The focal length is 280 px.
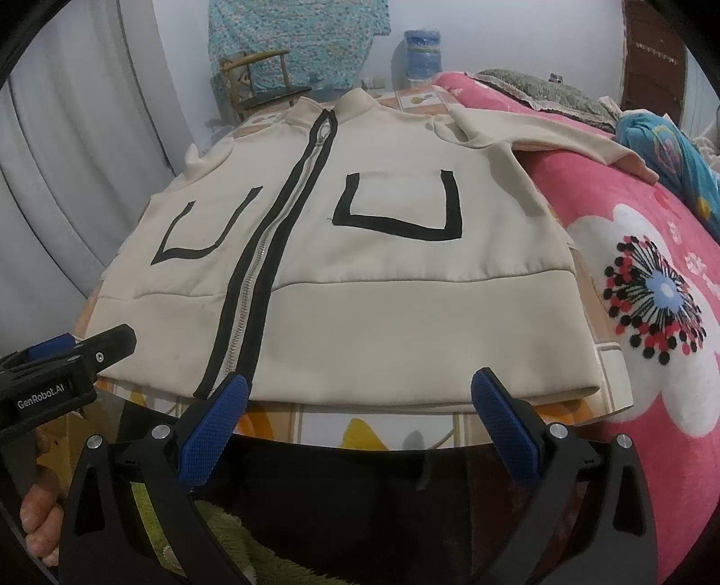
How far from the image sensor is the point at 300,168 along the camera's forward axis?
1.130ft

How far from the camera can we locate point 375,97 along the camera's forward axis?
0.58 meters

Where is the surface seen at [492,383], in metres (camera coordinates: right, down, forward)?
(0.051, 0.032, 0.092)

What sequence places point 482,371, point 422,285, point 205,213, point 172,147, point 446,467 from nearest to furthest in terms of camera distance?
point 482,371 → point 446,467 → point 422,285 → point 205,213 → point 172,147

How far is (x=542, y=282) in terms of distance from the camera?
0.17m

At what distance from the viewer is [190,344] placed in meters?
0.19

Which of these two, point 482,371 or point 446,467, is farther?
point 446,467

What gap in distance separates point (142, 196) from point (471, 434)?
184.6cm

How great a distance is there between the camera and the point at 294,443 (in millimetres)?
149

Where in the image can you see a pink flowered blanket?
(652, 293)

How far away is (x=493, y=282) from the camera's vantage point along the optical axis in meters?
0.19

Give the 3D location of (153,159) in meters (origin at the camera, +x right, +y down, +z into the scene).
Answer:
(-1.331, -0.912, 1.278)

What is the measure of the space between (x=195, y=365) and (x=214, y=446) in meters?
0.13

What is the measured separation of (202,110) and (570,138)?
6.912ft

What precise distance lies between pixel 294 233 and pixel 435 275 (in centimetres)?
13.4

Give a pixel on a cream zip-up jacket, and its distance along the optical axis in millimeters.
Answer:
(360,269), 208 millimeters

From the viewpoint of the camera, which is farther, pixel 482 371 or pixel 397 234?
pixel 397 234

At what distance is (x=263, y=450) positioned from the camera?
14.6 centimetres

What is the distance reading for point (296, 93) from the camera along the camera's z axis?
3.990 feet
